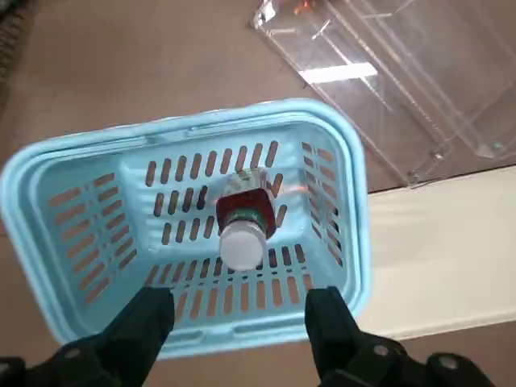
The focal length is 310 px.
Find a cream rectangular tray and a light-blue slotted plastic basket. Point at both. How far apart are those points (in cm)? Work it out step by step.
Cream rectangular tray: pixel (443, 250), depth ≈ 48.5 cm
Light-blue slotted plastic basket: pixel (124, 174), depth ≈ 44.0 cm
Offset in the image plane ≈ 49.3 cm
Depth offset = 48.5 − 44.0 = 4.5 cm
Distance = √(offset in the image plane² + depth offset²) = √(49.3² + 4.5²) = 49.5 cm
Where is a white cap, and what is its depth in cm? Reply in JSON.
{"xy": [243, 247], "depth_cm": 25.8}
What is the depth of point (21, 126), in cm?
42.9
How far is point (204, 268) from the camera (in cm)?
43.7
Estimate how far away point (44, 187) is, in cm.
29.6
